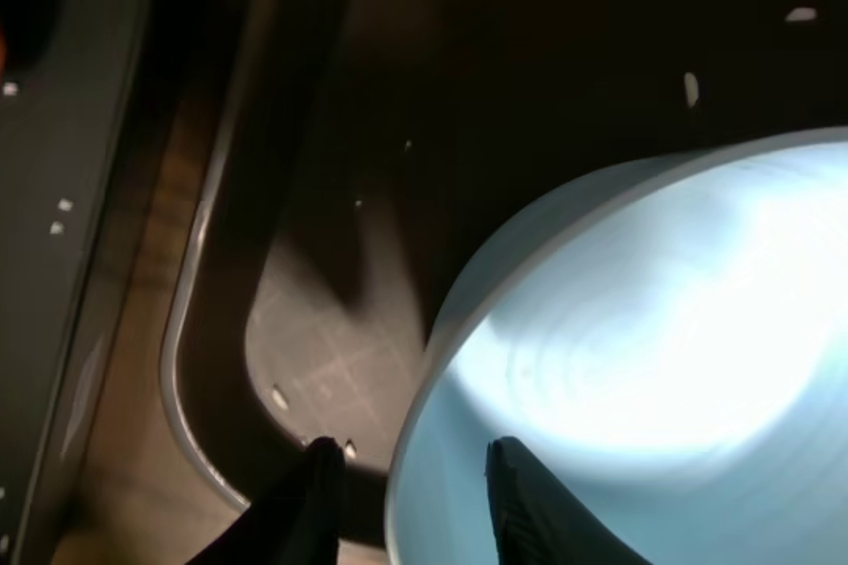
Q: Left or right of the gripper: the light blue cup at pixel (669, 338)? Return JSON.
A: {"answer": "right"}
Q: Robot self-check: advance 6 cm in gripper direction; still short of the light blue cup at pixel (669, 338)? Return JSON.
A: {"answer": false}
